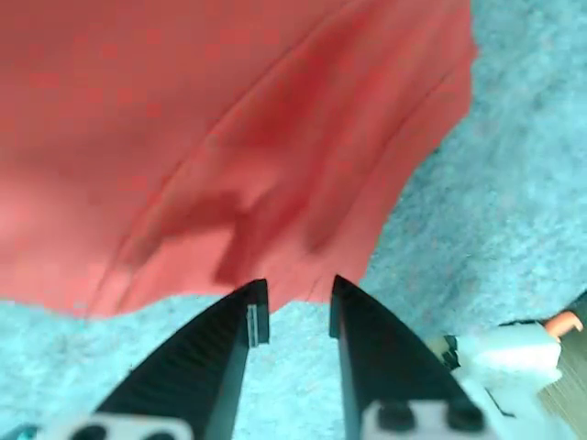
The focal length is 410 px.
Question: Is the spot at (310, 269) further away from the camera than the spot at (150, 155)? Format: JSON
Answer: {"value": true}

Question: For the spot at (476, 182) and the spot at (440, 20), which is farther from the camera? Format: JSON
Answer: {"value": "spot at (476, 182)"}

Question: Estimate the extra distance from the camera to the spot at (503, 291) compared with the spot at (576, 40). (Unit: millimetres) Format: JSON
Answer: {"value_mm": 74}

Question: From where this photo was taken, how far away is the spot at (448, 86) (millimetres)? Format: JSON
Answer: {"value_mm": 125}

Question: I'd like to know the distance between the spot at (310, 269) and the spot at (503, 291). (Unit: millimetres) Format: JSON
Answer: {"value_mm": 106}

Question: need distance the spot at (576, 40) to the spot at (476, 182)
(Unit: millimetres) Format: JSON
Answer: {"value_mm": 53}

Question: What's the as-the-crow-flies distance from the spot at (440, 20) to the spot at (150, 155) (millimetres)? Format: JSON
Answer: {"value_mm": 87}

